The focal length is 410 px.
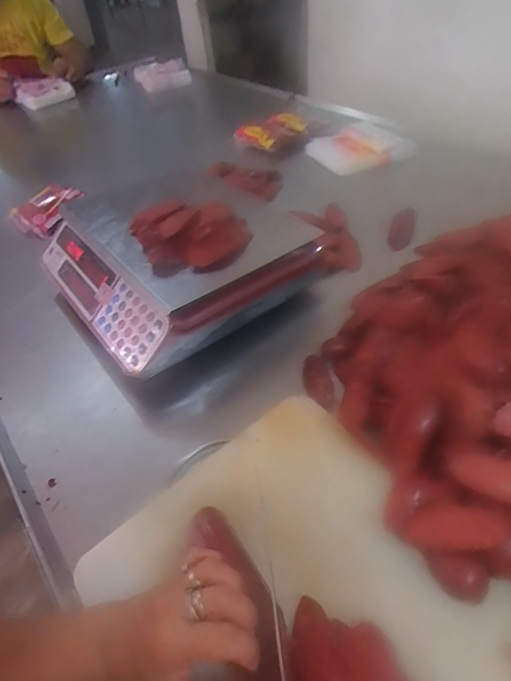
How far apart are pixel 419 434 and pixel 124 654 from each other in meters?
0.306

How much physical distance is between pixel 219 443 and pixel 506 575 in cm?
29.1

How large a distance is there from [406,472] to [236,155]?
0.992 m

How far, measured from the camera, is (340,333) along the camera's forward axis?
0.588 metres

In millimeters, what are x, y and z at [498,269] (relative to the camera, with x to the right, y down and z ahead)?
(280, -81, 472)

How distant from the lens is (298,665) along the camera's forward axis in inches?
11.85

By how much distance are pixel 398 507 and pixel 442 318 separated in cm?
23.0

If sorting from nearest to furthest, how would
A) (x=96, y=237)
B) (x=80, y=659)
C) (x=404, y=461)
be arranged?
1. (x=80, y=659)
2. (x=404, y=461)
3. (x=96, y=237)

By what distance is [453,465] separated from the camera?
1.223 ft

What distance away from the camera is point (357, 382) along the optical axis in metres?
0.502

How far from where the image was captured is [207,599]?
0.282 m

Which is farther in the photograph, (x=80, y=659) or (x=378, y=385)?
(x=378, y=385)

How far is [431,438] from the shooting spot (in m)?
0.393

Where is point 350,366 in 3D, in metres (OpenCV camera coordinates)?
(0.122, 0.034, 0.522)

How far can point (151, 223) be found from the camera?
0.576 m

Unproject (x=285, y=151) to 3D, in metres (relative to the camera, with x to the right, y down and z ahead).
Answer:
(0.075, -0.481, 1.044)

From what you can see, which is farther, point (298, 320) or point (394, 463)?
point (298, 320)

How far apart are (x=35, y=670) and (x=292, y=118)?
1215 millimetres

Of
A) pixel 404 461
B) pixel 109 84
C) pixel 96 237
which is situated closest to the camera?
pixel 404 461

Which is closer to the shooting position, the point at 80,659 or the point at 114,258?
the point at 80,659

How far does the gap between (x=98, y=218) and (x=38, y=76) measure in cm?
175.3

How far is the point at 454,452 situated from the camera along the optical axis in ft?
1.237

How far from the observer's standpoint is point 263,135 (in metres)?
1.054
